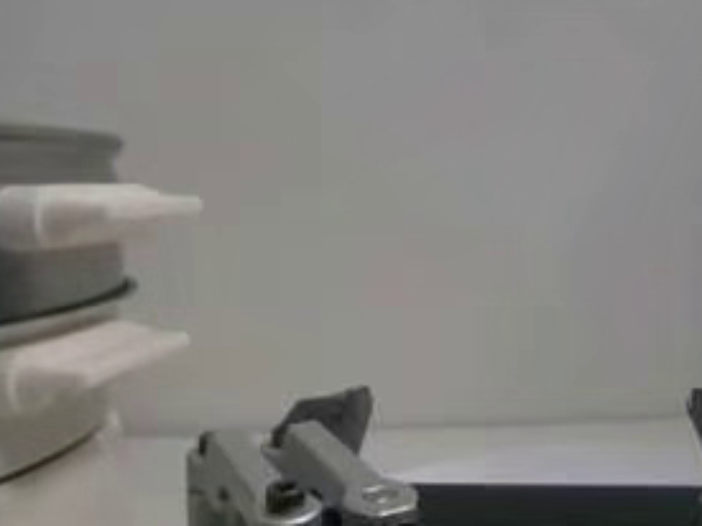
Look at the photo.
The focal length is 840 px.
1. Tell me which of the point at <386, 202> and the point at <72, 371> is more distant from the lens.
point at <386, 202>
2. The point at <57, 251> closer than the point at <182, 42>? (yes/no)
yes
3. Give me the range from the camera to the point at <169, 121>. [cm]
67.6
4. In this picture, how far from the camera is the point at <435, 238> (cm)?
64.0
5. How much distance separates the camera from the point at <202, 131> (cm)?
67.2
